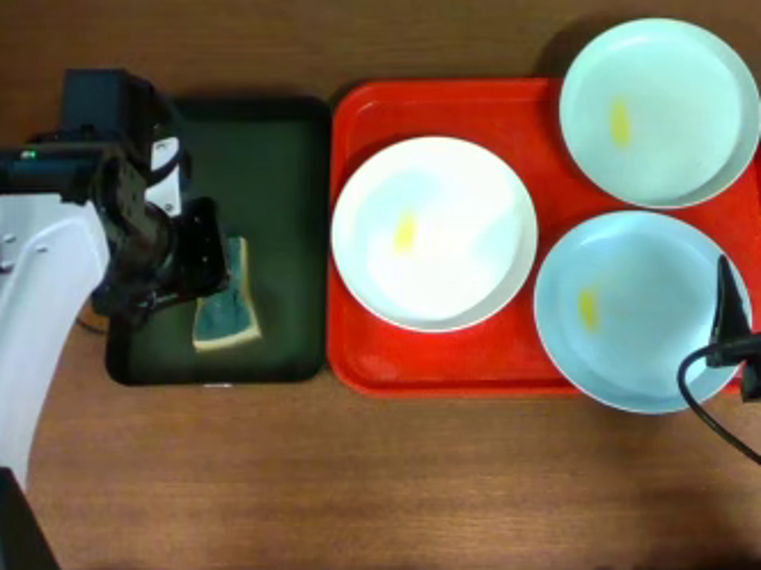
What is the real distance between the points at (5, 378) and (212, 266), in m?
0.279
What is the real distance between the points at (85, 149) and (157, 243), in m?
0.123
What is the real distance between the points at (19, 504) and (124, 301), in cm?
32.8
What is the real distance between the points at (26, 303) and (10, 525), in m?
0.119
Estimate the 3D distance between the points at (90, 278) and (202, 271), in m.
0.179
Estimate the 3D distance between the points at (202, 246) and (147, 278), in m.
0.053
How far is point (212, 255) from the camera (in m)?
0.749
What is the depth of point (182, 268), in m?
0.743
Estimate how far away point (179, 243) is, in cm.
73.7
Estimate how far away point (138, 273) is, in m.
0.705
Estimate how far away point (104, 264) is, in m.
0.582
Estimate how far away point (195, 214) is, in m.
0.761
